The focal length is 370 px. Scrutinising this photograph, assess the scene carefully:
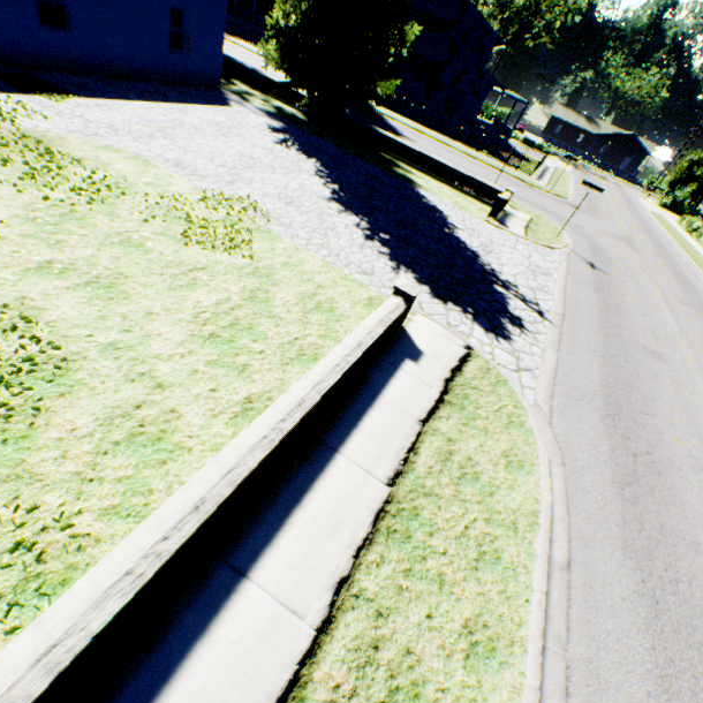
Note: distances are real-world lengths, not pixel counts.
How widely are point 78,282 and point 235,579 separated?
5022 mm

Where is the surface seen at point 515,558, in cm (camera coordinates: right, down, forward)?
(201, 254, 446)

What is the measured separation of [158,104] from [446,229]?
447 inches

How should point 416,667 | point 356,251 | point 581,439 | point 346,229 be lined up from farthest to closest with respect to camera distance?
point 346,229 → point 356,251 → point 581,439 → point 416,667

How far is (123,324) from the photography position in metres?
5.40

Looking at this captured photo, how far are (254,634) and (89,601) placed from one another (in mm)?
1401

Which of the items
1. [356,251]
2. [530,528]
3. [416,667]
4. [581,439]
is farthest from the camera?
[356,251]

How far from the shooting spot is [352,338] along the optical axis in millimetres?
5493

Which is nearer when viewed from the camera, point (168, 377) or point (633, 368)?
point (168, 377)

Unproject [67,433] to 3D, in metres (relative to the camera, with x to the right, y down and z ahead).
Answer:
(-3.09, 0.90, 4.01)

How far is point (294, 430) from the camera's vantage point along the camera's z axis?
4351mm

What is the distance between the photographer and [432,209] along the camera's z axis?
14.8m

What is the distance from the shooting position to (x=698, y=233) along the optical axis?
34.5 meters

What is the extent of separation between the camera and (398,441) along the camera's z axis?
5.25m

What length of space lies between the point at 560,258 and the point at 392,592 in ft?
51.2

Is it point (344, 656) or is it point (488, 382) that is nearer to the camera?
point (344, 656)

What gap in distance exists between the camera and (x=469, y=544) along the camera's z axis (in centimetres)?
440

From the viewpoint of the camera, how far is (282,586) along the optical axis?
11.4 ft

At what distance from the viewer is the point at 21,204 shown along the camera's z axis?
22.1ft

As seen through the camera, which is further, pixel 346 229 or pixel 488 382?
pixel 346 229

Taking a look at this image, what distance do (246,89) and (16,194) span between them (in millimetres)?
17622

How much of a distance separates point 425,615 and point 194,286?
594cm

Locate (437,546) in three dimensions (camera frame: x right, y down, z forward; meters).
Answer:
(1.00, 2.28, 4.26)
